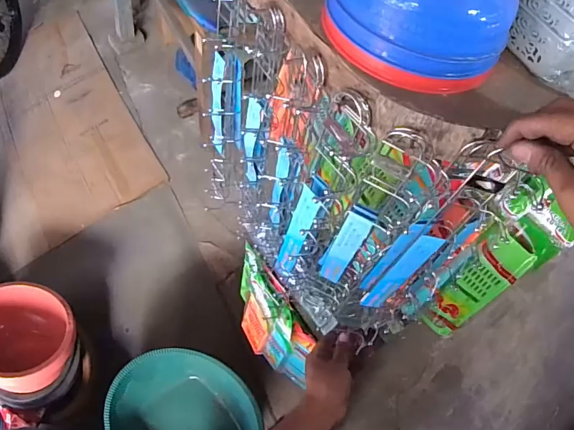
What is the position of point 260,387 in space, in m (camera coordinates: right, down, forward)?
(-0.124, 0.639, 1.558)

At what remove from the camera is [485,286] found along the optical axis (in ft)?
1.680

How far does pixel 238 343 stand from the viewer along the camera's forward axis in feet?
4.883

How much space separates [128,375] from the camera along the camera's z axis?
974 millimetres

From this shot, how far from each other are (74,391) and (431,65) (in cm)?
119.3

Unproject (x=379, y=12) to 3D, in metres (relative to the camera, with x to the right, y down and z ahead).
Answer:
(0.060, -0.139, 0.274)

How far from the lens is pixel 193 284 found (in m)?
1.469

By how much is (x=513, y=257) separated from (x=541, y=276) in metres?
1.437

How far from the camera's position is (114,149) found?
1633 millimetres

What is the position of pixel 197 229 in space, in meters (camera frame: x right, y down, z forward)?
(-0.318, 0.054, 1.539)

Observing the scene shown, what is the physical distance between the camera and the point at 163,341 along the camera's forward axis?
1370 millimetres

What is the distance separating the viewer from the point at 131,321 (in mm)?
1377

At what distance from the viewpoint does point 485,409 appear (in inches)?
53.44

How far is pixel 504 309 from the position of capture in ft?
5.089
